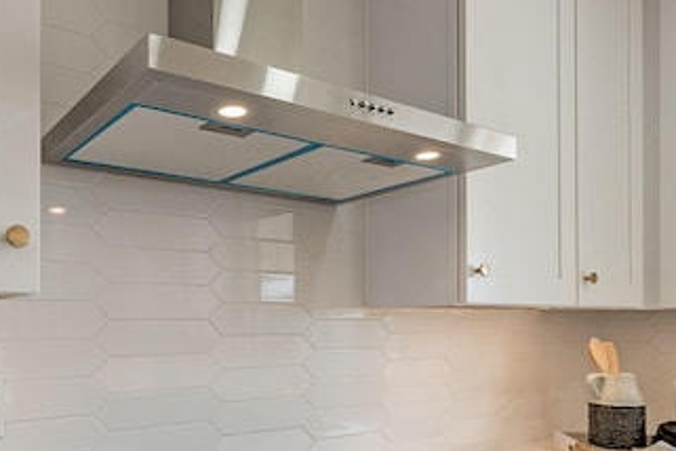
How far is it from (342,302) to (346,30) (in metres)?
0.70

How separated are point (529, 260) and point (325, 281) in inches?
19.4

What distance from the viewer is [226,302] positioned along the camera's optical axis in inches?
54.8

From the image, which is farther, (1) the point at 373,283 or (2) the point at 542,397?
(2) the point at 542,397

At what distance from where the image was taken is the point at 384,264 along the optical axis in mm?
1621

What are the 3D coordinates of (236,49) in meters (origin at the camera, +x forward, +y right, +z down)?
(1.21, -0.20, -0.32)

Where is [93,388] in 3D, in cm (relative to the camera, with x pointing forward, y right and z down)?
(116, -49, 32)

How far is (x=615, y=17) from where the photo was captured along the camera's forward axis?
2.00 metres

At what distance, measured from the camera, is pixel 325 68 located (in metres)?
1.66

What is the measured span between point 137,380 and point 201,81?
2.23ft

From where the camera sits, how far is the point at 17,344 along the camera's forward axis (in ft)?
3.55

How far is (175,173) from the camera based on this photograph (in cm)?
127

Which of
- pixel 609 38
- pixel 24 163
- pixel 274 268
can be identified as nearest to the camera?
pixel 24 163

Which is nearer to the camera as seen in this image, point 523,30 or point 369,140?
point 369,140

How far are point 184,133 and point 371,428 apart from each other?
98cm

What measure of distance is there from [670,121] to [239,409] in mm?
1542

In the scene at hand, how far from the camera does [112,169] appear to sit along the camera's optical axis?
1.21m

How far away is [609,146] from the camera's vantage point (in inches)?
75.7

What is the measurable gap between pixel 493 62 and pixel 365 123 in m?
0.67

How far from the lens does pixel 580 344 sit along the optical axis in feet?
7.58

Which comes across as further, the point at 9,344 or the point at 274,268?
the point at 274,268

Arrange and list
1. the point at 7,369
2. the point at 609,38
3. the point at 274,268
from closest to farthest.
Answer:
the point at 7,369
the point at 274,268
the point at 609,38

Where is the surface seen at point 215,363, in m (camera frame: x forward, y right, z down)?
(1.36, -0.28, 0.31)
